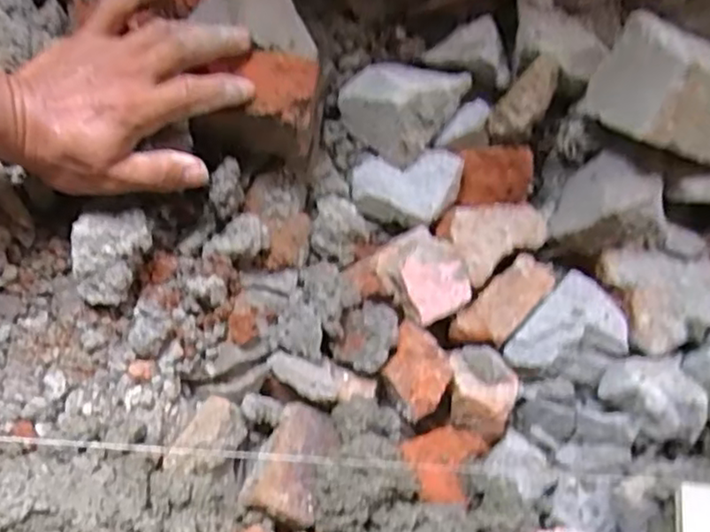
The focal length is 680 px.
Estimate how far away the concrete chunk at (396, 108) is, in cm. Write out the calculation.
Endpoints: (466, 72), (392, 164)
Real size ≈ 8.1 cm
Apparent size = sqrt((466 - 392)^2 + (164 - 72)^2) = 118 px
Distance from the camera = focal length * real size / apparent size = 680 * 8.1 / 118 = 46.7 cm
